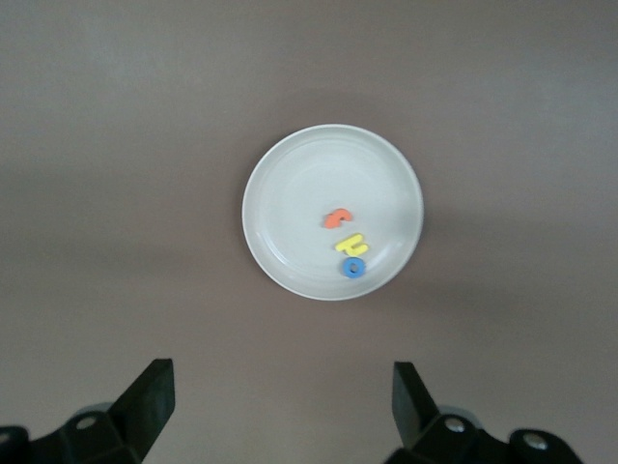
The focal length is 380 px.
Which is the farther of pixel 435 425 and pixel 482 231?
pixel 482 231

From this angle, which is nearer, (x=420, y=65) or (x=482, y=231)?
(x=420, y=65)

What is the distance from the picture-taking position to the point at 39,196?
1.412ft

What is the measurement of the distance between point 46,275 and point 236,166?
0.276m

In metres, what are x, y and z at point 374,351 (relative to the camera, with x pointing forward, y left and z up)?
(0.481, -0.081, -0.152)

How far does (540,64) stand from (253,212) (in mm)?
345

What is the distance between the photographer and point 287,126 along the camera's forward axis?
0.409 metres

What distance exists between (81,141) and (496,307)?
1.733ft

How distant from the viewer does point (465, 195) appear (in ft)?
1.405

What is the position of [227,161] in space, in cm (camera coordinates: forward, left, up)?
(42.0, 9.4, 8.0)

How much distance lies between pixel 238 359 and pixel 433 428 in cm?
41.9

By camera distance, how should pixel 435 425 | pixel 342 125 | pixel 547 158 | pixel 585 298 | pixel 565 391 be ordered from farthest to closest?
pixel 565 391 > pixel 585 298 > pixel 547 158 > pixel 342 125 > pixel 435 425

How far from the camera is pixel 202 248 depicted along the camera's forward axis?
1.466 ft

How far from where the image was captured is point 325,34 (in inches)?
15.16

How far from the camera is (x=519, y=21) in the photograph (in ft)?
1.252

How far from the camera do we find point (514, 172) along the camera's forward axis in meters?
0.421

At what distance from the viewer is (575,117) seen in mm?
405

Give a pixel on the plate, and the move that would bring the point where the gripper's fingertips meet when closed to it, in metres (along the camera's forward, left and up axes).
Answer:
(289, 192), offset (0.259, 0.014, 0.106)
